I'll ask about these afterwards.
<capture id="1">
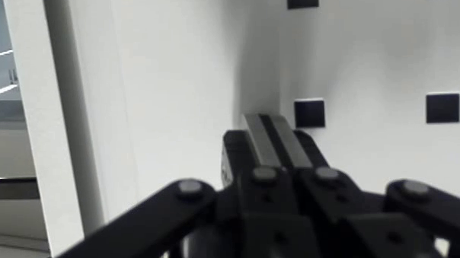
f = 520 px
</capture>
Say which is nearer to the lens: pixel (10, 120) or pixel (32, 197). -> pixel (32, 197)
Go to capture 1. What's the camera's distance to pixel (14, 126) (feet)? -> 11.8
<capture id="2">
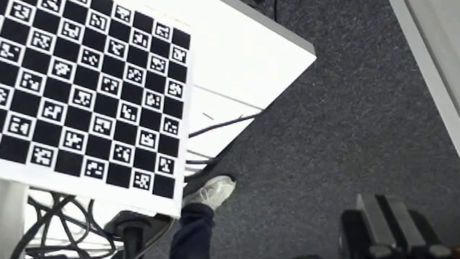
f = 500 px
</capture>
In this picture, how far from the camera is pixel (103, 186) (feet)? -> 1.4
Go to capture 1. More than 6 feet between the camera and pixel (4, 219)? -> yes
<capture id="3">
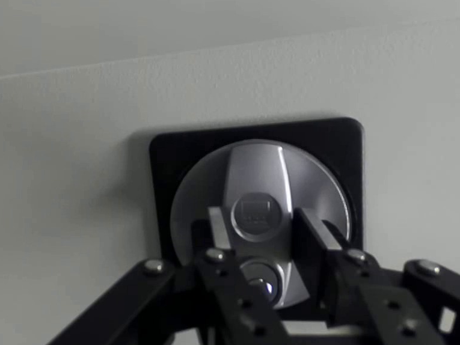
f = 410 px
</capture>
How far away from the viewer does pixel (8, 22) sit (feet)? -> 1.6
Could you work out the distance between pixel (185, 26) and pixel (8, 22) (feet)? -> 0.7
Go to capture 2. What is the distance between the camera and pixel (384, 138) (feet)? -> 6.7
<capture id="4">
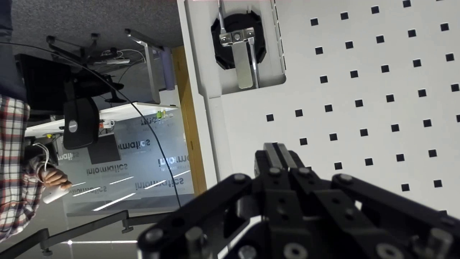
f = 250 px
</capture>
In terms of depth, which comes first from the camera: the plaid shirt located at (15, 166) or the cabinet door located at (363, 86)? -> cabinet door
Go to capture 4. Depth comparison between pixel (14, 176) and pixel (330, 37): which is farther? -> pixel (14, 176)
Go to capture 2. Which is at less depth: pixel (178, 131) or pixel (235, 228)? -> pixel (178, 131)
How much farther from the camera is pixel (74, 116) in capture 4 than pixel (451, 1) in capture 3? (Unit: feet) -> 6.5
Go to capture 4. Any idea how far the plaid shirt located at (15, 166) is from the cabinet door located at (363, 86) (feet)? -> 5.0
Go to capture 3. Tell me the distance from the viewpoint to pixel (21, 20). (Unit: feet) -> 1.6
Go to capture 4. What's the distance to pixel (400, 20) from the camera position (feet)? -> 1.0
